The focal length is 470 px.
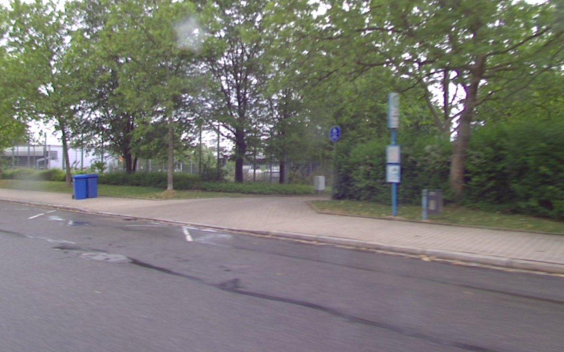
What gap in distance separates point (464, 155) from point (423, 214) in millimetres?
2125

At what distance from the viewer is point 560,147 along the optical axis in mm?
11663

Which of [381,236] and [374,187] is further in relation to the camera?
[374,187]

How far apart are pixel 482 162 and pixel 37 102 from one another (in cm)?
2402

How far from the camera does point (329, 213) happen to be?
14.1 metres

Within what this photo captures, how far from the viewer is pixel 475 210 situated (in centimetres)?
1382

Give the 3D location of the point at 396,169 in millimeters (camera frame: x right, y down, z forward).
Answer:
(3638, -204, 15425)

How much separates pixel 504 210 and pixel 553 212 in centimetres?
176

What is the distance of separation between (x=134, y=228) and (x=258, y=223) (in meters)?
3.24

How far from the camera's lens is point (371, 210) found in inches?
579

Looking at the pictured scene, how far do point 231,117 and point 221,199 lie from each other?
5059 mm

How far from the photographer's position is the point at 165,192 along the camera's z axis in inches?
829

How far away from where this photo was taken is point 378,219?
12976 mm

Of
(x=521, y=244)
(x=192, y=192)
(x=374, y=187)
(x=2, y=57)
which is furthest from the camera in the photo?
(x=2, y=57)

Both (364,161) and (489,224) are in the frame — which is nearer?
(489,224)

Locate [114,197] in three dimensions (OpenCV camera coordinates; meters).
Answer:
(-7.64, 0.95, 20.97)

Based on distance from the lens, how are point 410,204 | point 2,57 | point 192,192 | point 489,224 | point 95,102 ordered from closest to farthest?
point 489,224 < point 410,204 < point 192,192 < point 95,102 < point 2,57

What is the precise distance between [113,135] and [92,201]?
7.78 metres

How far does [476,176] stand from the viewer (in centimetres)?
1397

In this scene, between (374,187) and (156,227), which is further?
(374,187)

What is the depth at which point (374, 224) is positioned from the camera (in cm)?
1221

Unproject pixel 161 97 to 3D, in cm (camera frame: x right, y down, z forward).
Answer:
(-526, -332, 2006)

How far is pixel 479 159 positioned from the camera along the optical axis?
45.2 ft
